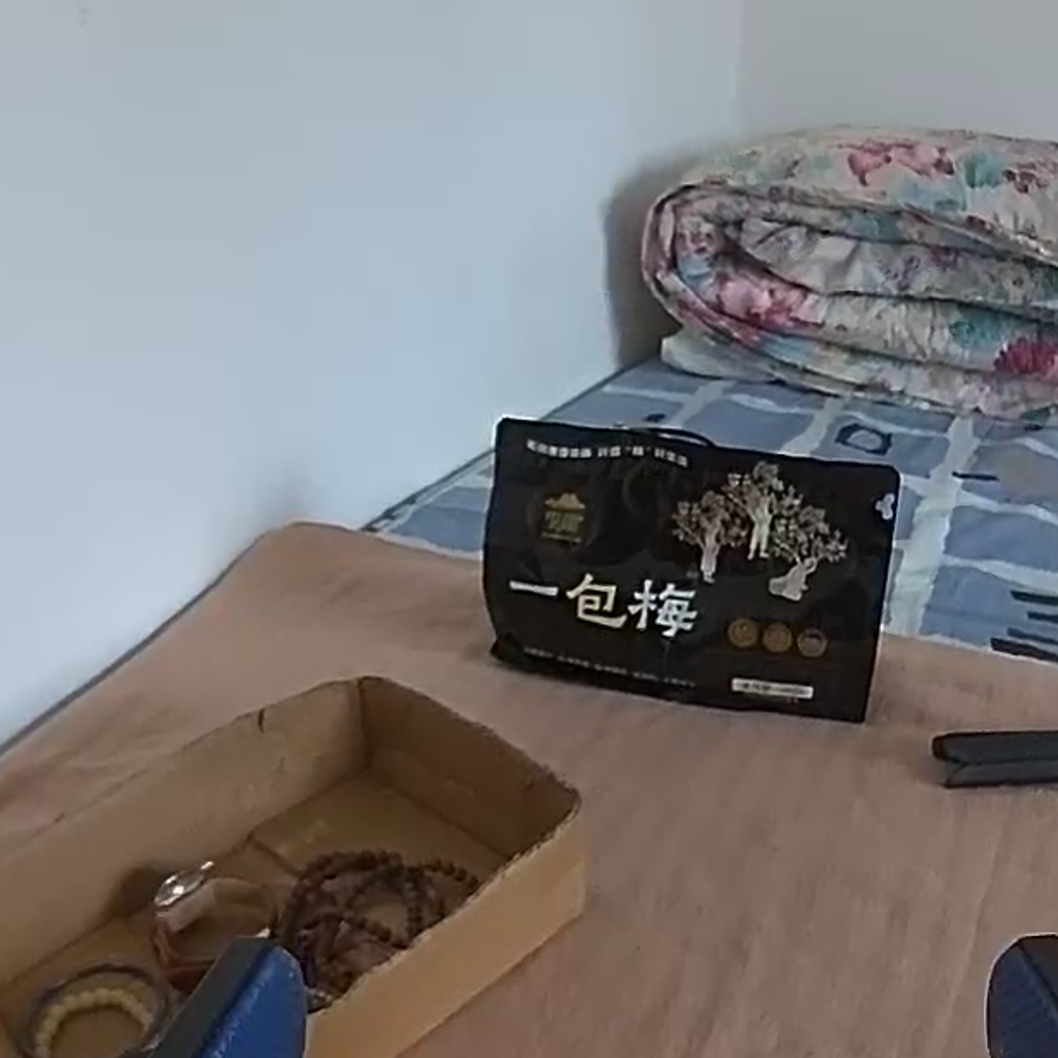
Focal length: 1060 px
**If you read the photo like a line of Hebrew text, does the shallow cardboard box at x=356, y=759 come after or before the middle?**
after

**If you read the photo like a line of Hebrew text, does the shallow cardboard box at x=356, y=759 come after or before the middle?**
after

